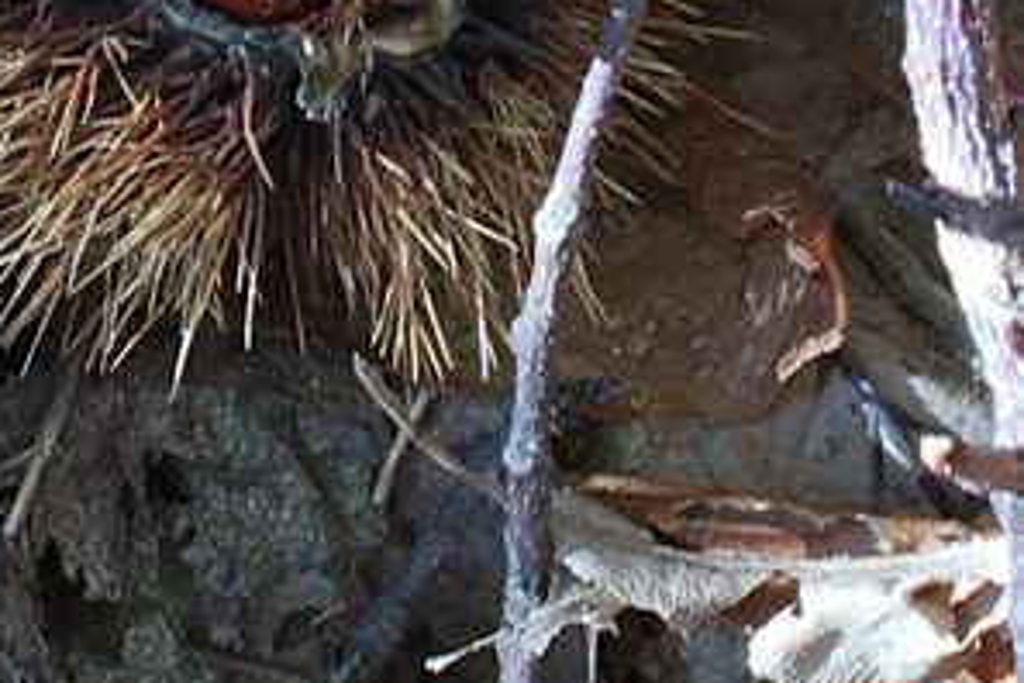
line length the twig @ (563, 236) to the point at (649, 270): 3.9 centimeters
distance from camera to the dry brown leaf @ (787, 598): 23.3 centimeters
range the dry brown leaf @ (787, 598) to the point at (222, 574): 4.1 centimeters
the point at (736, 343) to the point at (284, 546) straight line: 3.5 centimeters
